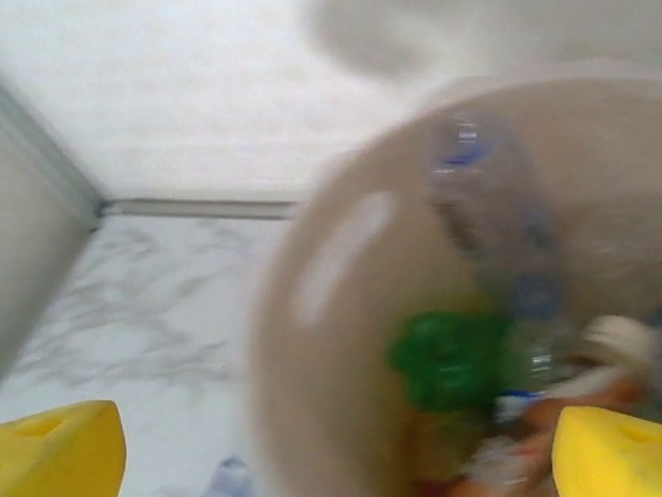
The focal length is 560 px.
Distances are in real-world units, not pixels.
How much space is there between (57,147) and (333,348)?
66.0 centimetres

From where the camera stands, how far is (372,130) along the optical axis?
1.921ft

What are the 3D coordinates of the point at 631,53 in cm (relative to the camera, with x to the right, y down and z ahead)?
(23.8, -15.4, 43.0)

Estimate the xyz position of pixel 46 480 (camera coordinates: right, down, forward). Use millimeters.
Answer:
(-36, 30, 73)

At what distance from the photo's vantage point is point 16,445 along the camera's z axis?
76 millimetres

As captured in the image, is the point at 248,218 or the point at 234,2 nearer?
the point at 234,2

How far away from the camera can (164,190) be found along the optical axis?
2.671 feet

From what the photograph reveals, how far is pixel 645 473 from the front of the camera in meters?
0.069

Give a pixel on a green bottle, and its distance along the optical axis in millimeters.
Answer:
(450, 355), 338 millimeters

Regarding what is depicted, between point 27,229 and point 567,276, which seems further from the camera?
point 27,229

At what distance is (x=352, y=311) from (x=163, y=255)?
0.484 m

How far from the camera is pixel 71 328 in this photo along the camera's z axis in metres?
0.719

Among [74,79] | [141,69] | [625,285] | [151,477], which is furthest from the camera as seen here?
[74,79]

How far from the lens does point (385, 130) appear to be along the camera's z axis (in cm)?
29.3

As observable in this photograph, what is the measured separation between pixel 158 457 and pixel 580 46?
1.776ft

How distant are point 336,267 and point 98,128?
0.561 meters

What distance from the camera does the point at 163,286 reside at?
2.335 ft

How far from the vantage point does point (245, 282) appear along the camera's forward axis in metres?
0.672
